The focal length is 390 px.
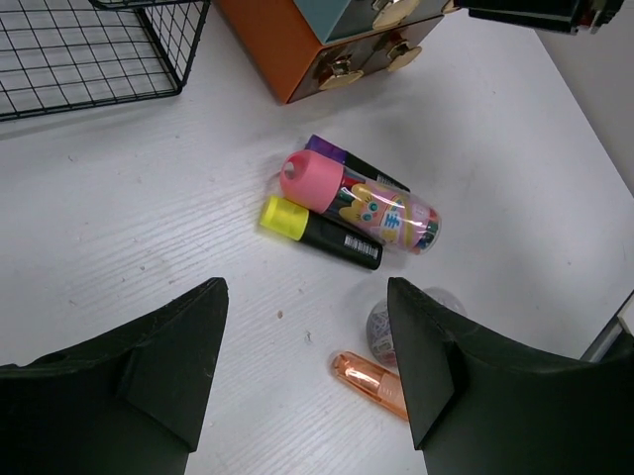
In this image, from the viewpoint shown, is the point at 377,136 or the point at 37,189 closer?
the point at 37,189

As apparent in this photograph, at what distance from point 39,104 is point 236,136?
0.130 m

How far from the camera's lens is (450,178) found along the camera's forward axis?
1.323ft

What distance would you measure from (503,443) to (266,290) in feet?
0.766

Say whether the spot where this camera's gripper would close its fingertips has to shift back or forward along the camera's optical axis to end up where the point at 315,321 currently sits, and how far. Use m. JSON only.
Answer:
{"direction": "forward", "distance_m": 0.144}

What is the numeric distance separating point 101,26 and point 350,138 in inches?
8.38

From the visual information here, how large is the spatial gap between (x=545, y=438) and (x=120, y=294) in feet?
0.804

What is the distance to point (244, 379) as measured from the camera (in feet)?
0.851

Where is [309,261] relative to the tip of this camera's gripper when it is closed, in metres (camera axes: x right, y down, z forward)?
(-0.002, -0.002, 0.156)

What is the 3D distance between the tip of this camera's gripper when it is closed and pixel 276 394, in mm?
148

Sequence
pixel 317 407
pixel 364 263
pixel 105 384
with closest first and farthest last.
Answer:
pixel 105 384 < pixel 317 407 < pixel 364 263

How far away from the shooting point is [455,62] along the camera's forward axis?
46.4 centimetres

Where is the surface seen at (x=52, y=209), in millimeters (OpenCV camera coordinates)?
(-165, -21, 237)

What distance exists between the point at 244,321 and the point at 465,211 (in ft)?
0.839

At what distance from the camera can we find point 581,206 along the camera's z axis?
49.7cm

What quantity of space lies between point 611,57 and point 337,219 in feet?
1.679

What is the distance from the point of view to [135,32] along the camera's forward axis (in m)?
0.292

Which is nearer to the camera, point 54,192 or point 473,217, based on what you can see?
point 54,192

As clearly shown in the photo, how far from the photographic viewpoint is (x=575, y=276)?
0.450 metres

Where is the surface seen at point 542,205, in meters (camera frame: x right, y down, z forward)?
(0.267, -0.045, 0.461)

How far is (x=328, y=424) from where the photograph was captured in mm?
276

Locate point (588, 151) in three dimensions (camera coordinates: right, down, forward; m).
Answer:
(0.384, -0.130, 0.547)

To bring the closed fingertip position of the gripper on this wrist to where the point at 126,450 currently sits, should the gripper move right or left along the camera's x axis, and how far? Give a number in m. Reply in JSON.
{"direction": "left", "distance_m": 0.032}

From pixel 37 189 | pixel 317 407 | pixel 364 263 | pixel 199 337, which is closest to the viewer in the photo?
pixel 199 337

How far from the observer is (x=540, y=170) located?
47.9cm

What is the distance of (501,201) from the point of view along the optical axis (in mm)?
429

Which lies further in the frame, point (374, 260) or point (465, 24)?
point (465, 24)
